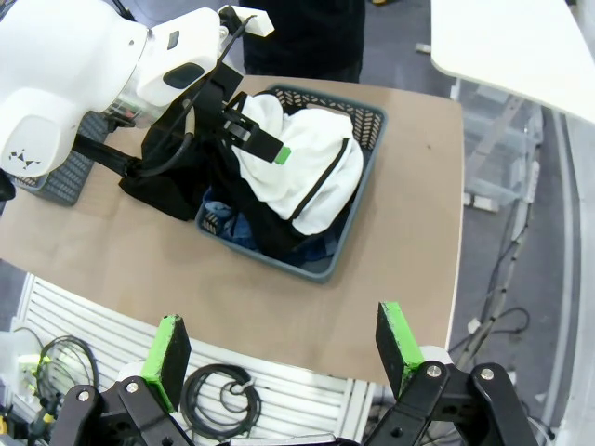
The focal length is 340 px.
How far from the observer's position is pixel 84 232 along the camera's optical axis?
67.3cm

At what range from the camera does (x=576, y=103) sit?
640mm

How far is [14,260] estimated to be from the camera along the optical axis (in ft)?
2.235

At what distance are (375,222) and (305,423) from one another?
1.430 feet

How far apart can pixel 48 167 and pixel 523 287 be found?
1721 mm

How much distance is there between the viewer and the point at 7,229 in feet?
2.348

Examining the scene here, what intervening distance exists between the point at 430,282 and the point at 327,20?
25.54 inches

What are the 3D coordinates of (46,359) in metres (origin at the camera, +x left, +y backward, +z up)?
(0.705, -0.711, -0.360)

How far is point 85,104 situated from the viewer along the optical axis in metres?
0.225

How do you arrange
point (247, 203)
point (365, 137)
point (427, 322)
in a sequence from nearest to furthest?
point (247, 203)
point (427, 322)
point (365, 137)

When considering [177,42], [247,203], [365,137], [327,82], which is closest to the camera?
[177,42]

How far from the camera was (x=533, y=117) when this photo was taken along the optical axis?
149.6 centimetres

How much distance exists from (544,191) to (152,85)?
74.30 inches

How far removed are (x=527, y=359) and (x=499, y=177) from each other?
0.909m

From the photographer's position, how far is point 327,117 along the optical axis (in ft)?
1.709

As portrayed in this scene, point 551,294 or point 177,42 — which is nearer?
point 177,42

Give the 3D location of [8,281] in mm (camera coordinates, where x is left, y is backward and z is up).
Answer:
(1945, -1658, -339)

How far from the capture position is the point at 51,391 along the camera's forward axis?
68.1cm

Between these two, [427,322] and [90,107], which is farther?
[427,322]

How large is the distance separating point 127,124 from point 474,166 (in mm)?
1331

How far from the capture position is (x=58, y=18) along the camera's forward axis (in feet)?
0.537

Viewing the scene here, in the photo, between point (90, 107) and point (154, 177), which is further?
point (154, 177)

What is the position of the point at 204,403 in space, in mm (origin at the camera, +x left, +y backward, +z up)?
(206, -660, -381)
